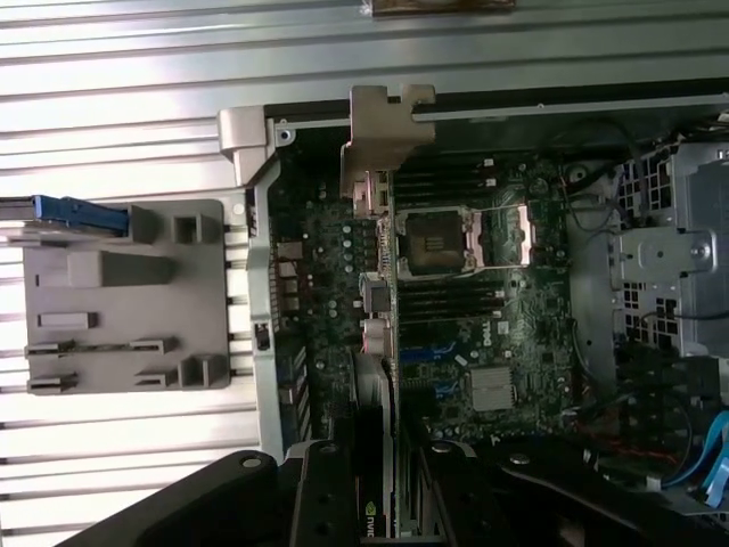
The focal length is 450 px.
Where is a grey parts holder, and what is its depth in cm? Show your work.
Position in the image: (128, 312)
Edge pixels: (27, 300), (225, 293)
Apparent size = √((225 - 27)² + (300 - 293)²) = 198 px
Actual size ≈ 21.7 cm
Depth = focal length × actual size / apparent size = 450 × 21.7 / 198 = 49.3 cm
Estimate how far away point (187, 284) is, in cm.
48.9
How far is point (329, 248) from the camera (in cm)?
47.4
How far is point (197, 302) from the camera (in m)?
0.489
